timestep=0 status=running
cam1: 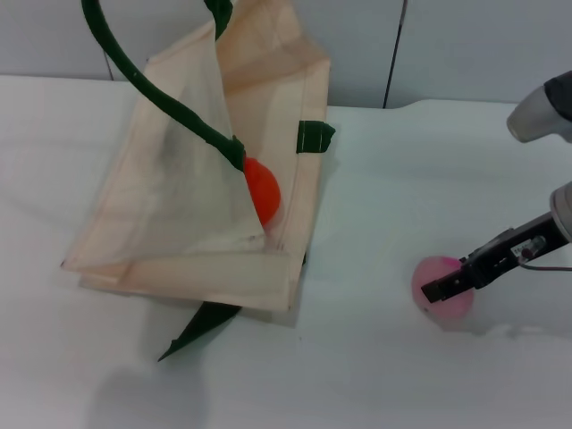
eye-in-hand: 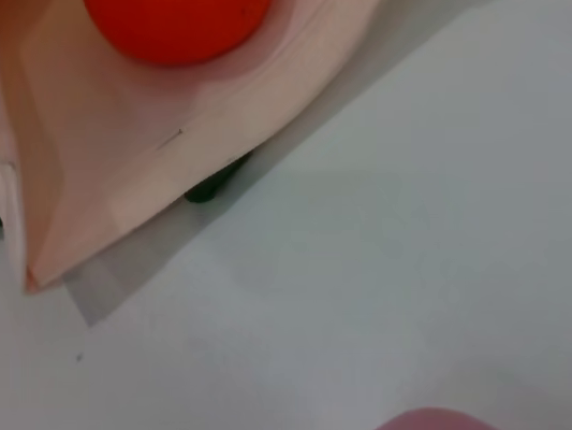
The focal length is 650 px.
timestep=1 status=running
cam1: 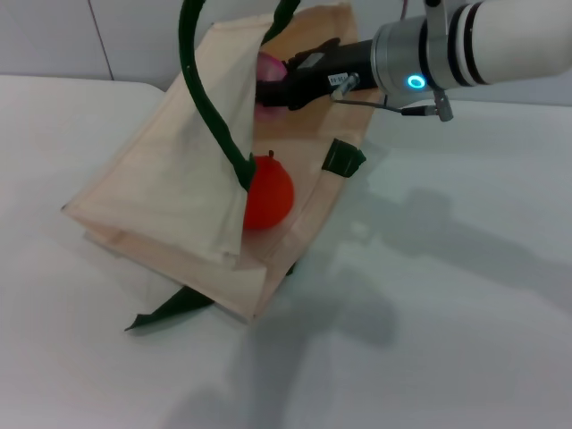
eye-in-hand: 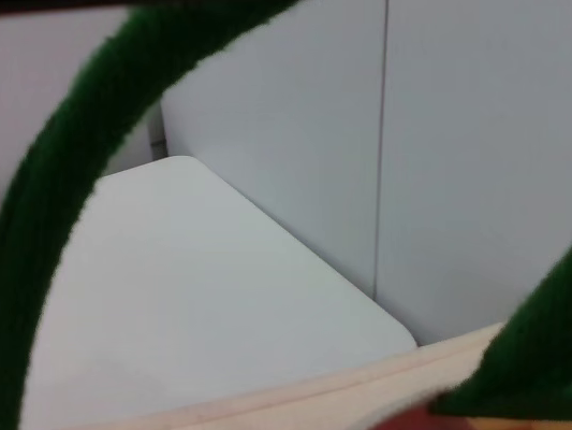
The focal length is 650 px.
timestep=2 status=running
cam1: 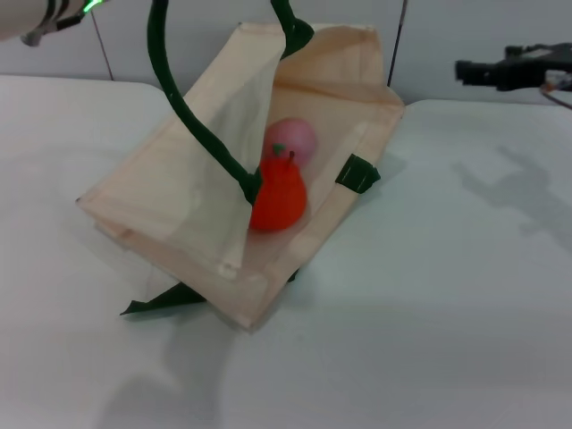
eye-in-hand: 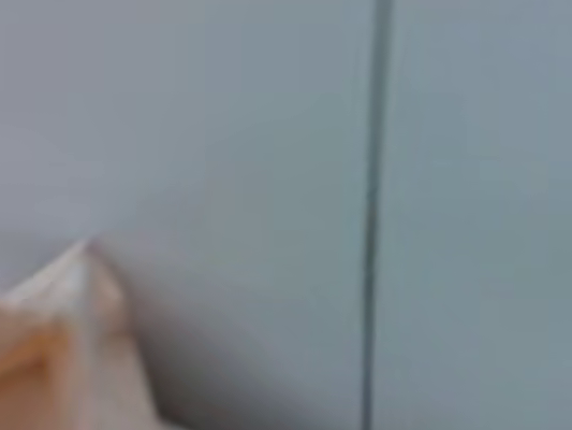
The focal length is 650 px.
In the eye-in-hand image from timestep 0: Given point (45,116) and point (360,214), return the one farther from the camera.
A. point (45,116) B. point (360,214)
A
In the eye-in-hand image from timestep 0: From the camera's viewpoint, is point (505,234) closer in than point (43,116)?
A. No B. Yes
B
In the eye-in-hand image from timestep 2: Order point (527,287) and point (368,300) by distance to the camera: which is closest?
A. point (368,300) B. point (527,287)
B
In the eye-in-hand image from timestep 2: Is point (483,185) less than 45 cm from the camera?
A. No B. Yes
B
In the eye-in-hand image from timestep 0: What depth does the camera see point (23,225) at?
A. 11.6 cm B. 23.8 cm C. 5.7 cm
B
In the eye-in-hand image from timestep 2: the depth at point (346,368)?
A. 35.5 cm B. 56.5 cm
A
